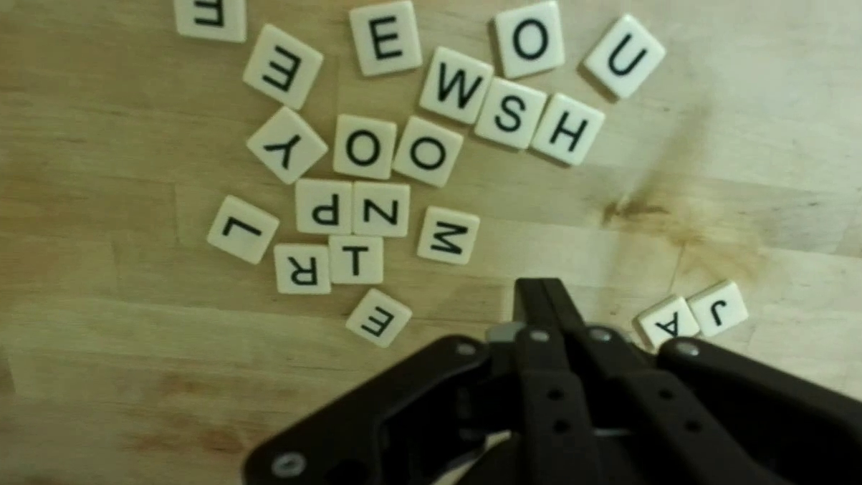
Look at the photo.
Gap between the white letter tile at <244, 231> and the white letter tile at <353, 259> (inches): 0.7
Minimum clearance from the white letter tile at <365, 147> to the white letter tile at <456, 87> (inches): 0.4
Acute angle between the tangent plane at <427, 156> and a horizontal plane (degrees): 0
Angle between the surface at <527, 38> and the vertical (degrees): 88
